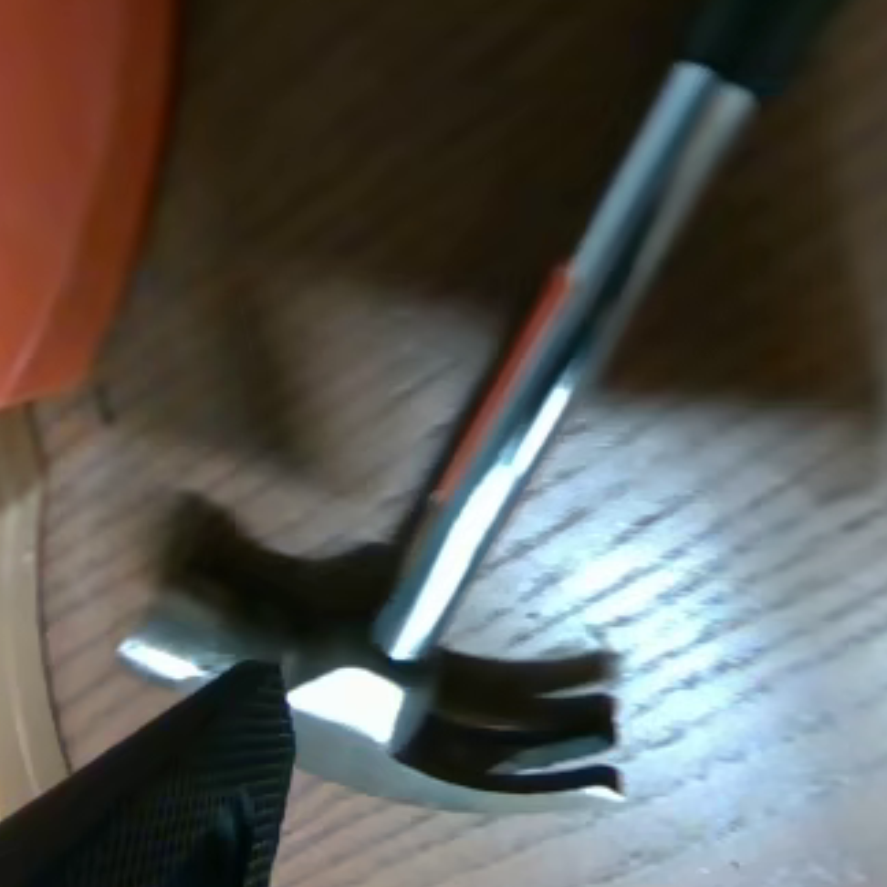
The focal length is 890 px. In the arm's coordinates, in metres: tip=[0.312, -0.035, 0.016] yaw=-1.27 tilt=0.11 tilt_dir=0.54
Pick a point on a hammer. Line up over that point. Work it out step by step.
Hammer: at (442, 729)
Spot straight below the gripper: (583, 591)
Error right in the image ≈ -0.020 m
Error up in the image ≈ -0.022 m
Image right, in the arm's axes = (cos(yaw), sin(yaw)) = (cos(-1.27), sin(-1.27)) = (0.296, -0.955)
Image up, in the arm's axes = (-sin(yaw), cos(yaw)) = (0.955, 0.296)
Move = error right * image right + error up * image up = -0.020 * (0.296, -0.955) + (-0.022) * (0.955, 0.296) = (-0.027, 0.013) m
Goal = tip + move = (0.312, -0.035) + (-0.027, 0.013) = (0.285, -0.022) m
Distance to move = sqrt((-0.027)^2 + 0.013^2) = 0.030 m
Already lined up (within 0.02 m)? 0.030 >= 0.02, so no
